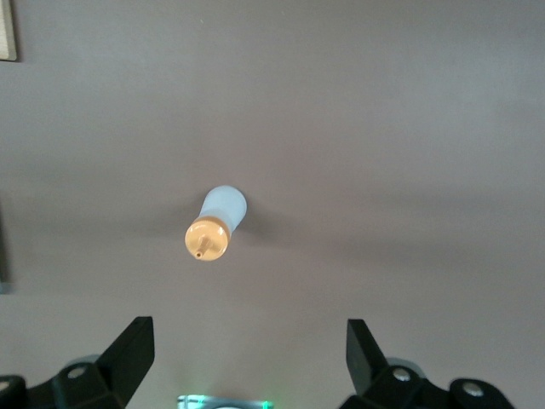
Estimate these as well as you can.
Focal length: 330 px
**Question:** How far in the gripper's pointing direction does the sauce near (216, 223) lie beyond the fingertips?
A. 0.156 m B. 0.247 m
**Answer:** B

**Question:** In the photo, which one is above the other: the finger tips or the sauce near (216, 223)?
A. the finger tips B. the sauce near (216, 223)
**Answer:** B

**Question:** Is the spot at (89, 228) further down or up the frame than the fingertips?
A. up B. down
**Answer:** A

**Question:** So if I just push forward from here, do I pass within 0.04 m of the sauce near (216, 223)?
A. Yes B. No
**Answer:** B

